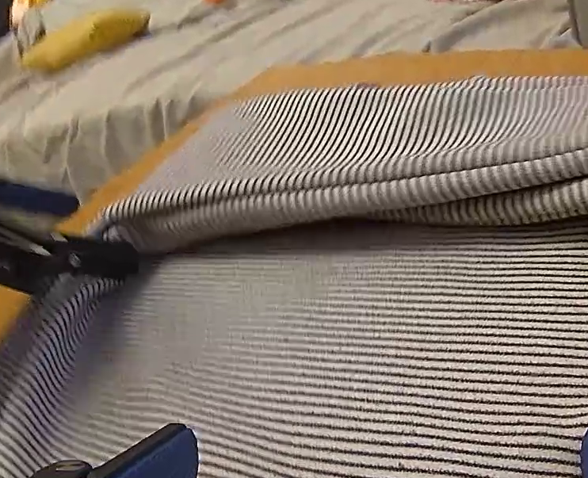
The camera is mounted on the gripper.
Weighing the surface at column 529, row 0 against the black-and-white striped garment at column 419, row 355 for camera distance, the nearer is the black-and-white striped garment at column 419, row 355.
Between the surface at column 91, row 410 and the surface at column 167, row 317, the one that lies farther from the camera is the surface at column 167, row 317.
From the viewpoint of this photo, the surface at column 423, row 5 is 92.7 centimeters away.
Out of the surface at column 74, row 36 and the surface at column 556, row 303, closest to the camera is the surface at column 556, row 303.
